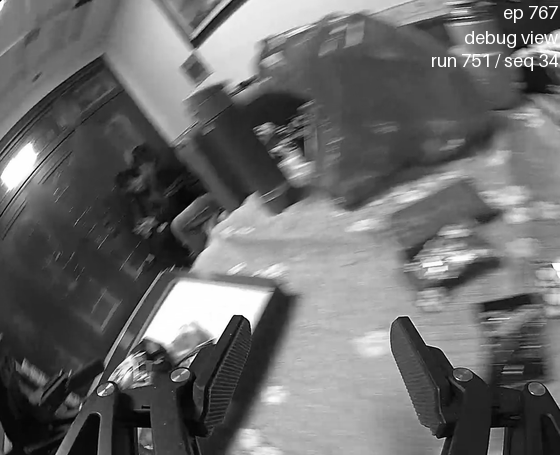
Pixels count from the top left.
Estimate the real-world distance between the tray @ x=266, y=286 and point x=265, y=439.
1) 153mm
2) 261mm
1)
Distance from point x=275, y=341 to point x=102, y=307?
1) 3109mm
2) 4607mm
1)
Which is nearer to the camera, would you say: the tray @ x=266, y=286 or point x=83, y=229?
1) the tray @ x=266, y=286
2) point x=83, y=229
1)
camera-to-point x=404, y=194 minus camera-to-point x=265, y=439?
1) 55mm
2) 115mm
2)
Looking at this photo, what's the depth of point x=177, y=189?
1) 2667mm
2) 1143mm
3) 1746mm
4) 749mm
3)
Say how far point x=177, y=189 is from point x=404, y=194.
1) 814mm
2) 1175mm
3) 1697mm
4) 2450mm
3)
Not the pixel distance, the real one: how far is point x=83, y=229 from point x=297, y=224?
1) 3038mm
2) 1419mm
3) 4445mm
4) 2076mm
1)
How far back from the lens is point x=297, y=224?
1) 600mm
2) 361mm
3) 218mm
2)
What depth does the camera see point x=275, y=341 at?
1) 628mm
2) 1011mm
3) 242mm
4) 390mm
3)
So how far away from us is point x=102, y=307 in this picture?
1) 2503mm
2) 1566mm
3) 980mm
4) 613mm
1)
